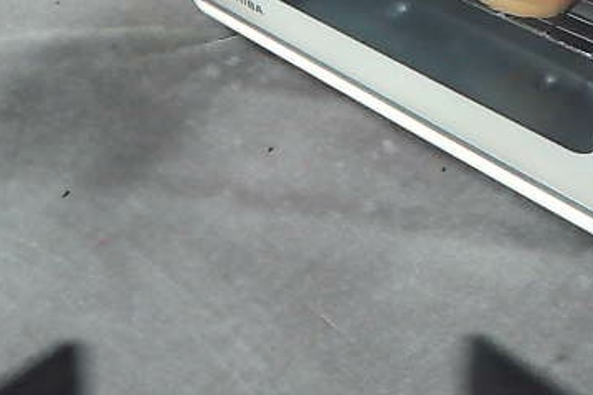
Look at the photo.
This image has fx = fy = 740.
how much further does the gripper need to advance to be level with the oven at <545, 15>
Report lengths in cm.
23.8
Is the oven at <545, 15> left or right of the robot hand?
right
